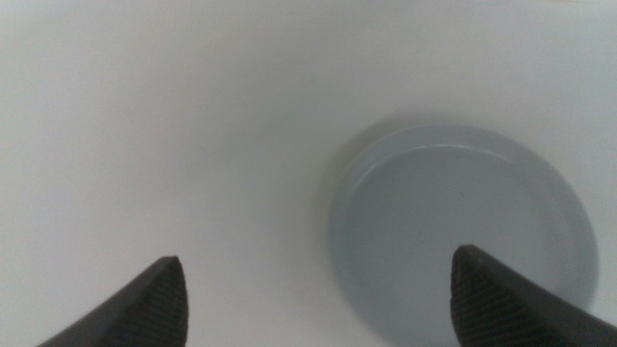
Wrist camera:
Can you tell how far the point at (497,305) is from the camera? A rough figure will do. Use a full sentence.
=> The camera is separated from the point at (497,305) by 4 inches.
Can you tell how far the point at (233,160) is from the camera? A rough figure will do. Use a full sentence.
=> The camera is separated from the point at (233,160) by 14 inches.
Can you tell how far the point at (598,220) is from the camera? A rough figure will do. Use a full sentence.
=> The camera is separated from the point at (598,220) by 13 inches.
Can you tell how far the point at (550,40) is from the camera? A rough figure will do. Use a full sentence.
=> The camera is separated from the point at (550,40) by 16 inches.
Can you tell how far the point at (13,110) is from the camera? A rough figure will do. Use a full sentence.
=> The camera is separated from the point at (13,110) by 16 inches.
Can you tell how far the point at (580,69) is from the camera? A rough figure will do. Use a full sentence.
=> The camera is separated from the point at (580,69) by 16 inches.
